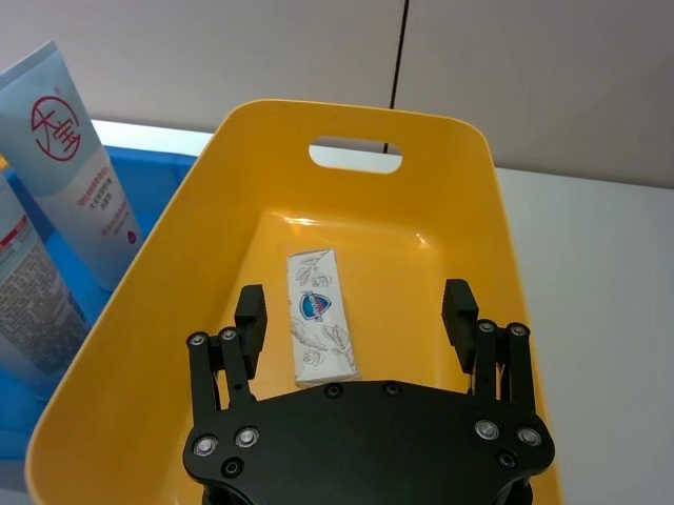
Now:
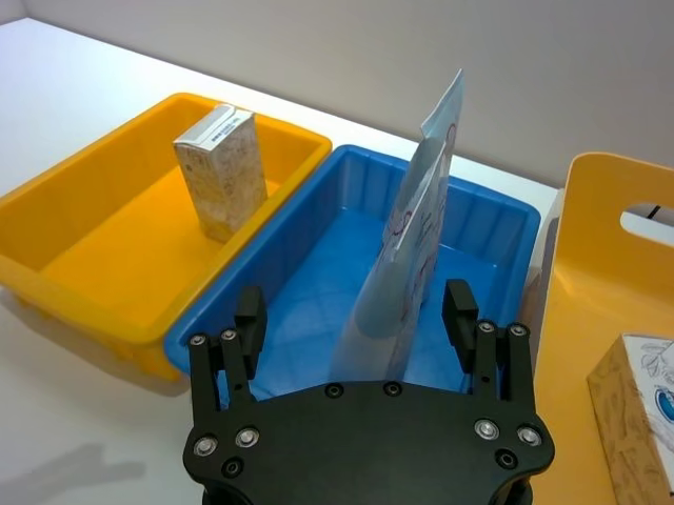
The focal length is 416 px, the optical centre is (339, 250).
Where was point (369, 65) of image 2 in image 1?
[90, 56]
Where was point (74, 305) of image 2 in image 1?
out of view
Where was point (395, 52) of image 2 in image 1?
[106, 39]
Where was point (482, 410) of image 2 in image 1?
on the gripper
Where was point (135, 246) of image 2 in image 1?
out of view
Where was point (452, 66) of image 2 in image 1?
[162, 45]
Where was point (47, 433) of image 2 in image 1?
out of view
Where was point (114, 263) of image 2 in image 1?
out of view
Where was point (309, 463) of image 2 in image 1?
on the gripper
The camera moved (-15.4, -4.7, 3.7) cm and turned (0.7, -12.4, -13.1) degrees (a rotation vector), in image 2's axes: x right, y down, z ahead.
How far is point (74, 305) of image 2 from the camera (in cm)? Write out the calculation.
Match in image 1: out of view, so can't triangulate
Estimated depth ≈ 24.2 cm
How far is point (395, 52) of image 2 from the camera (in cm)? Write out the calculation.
Match in image 1: (106, 39)
Lens distortion: small
Corrected for the turn = (106, 39) rotated by (-0.7, 12.4, 13.1) degrees = (260, 28)
Parallax in x = 260 − 395 = -135 px
Pixels from centre = 260 − 339 = -79 px
Depth = (focal length × move right − pixels from centre × move ahead) / parallax = (416 × (-15.4) − (-79) × 3.7) / (-135) = (-6406.4 − (-292.3)) / (-135) = -6114.1 / (-135) = 45.3 cm
